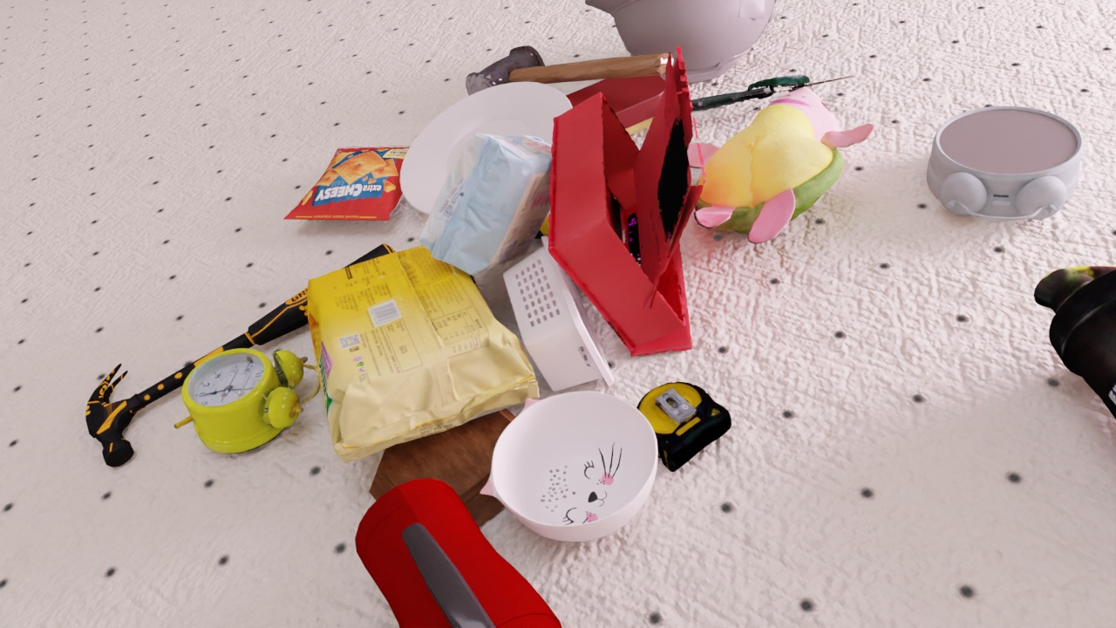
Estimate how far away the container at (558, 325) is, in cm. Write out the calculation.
Edge pixels: (544, 241), (608, 385)
True size parallel to the image plane ~ 13.2 cm
Apparent size = sqrt((608 - 544)**2 + (385 - 241)**2) = 158 px
Focal length ~ 800 px
Distance = focal length * true size / apparent size = 800 * 13.2 / 158 = 66.8 cm
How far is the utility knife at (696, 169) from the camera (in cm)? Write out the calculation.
Edge pixels: (540, 235), (716, 148)
True size parallel to the image plane ~ 20.5 cm
Apparent size = sqrt((716 - 540)**2 + (235 - 148)**2) = 196 px
Distance = focal length * true size / apparent size = 800 * 20.5 / 196 = 83.7 cm
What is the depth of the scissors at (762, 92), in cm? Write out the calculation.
Edge pixels: (700, 110), (853, 75)
True size parallel to the image plane ~ 17.0 cm
Apparent size = sqrt((853 - 700)**2 + (110 - 75)**2) = 157 px
Distance = focal length * true size / apparent size = 800 * 17.0 / 157 = 86.6 cm
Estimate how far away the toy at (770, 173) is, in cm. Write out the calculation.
Edge pixels: (698, 223), (870, 124)
True size parallel to the image plane ~ 18.7 cm
Apparent size = sqrt((870 - 698)**2 + (223 - 124)**2) = 198 px
Distance = focal length * true size / apparent size = 800 * 18.7 / 198 = 75.6 cm
